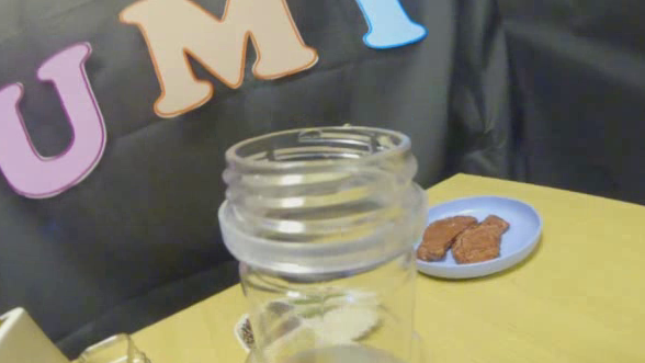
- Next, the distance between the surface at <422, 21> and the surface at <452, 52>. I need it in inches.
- Around 4.6in.
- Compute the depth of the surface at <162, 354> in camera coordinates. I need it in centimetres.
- The surface at <162, 354> sits about 35.4cm away.
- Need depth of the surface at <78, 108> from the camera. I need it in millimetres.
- About 524mm from the camera.
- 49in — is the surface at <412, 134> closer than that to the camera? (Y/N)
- Y
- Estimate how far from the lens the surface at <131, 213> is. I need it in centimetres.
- I'd estimate 57.2cm.
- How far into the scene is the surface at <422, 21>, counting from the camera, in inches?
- 31.3in or so.
